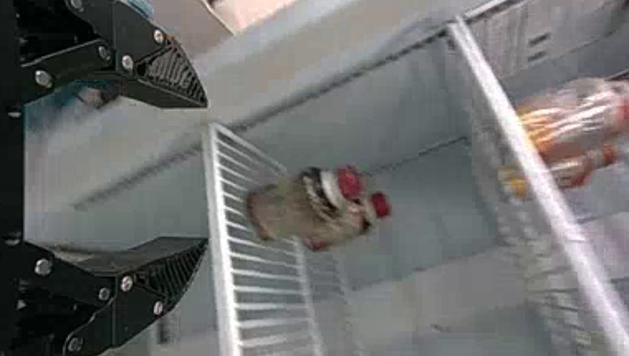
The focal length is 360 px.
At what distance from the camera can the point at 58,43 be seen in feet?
0.370

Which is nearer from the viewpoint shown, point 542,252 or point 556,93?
point 556,93

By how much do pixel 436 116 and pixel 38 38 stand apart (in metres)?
0.501

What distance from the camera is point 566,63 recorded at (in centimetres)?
47.4

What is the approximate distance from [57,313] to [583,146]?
389 millimetres

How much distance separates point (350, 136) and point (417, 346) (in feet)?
1.146

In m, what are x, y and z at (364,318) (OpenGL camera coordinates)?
(0.086, -0.238, -0.609)

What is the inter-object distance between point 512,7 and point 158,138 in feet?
1.381

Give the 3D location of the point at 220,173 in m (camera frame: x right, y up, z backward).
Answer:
(-0.103, 0.006, -0.401)

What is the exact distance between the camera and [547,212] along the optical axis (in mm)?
252

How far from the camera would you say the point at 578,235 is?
240 millimetres

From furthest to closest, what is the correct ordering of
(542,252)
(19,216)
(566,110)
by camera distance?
(542,252)
(566,110)
(19,216)

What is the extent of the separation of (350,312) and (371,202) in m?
0.229

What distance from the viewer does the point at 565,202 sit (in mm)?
550

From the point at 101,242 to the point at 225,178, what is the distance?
1.386ft

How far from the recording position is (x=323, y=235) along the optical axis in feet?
1.658

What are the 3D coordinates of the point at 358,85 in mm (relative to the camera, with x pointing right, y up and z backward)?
(52, 111, -426)

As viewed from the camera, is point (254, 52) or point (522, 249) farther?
point (522, 249)

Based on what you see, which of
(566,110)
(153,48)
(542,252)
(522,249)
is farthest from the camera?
(522,249)

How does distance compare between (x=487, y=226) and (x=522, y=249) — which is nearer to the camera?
(x=522, y=249)

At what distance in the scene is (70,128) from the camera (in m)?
0.427

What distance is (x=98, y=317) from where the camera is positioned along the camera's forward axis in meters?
0.111

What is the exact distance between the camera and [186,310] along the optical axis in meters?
0.784
